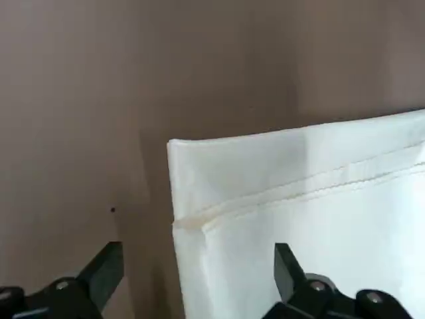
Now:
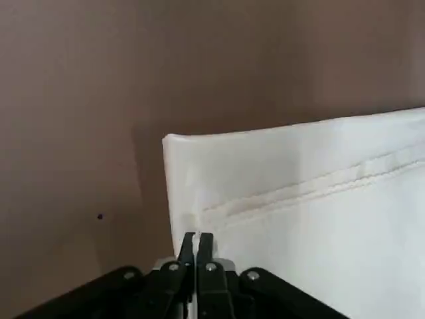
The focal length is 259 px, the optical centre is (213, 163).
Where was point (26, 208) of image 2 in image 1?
[48, 201]
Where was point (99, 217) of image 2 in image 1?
[112, 210]
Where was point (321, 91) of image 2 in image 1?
[309, 97]
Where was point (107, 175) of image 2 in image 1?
[117, 173]
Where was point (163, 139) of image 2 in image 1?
[167, 144]
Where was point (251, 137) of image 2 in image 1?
[245, 140]
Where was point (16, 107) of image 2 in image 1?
[40, 113]
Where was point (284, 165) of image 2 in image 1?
[275, 164]
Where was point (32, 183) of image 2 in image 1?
[53, 180]
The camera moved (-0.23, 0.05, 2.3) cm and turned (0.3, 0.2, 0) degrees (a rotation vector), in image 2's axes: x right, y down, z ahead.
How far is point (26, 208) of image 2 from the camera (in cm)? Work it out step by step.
Same point in image 1: (48, 201)
Lens distortion: small
Without the rotation = (48, 201) rotated by (-0.3, -0.2, 0) degrees = (47, 202)
Parallax in x = 47 - 26 = 21 px
Pixels from centre = 47 - 213 = -166 px
Depth = (focal length * move right - pixels from centre * move ahead) / parallax = (259 * (-0.23) - (-166) * 2.3) / 21 = (-59.57 - (-381.8)) / 21 = 322.23 / 21 = 15.3 cm
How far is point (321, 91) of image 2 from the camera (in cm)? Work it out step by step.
Same point in image 1: (309, 97)
Lens distortion: small
Without the rotation = (309, 97) rotated by (-0.3, -0.2, 0) degrees = (308, 99)
Parallax in x = 308 - 321 = -13 px
Pixels from centre = 308 - 213 = 95 px
Depth = (focal length * move right - pixels from centre * move ahead) / parallax = (259 * (-0.23) - 95 * 2.3) / (-13) = (-59.57 - 218.5) / (-13) = -278.07 / (-13) = 21.4 cm
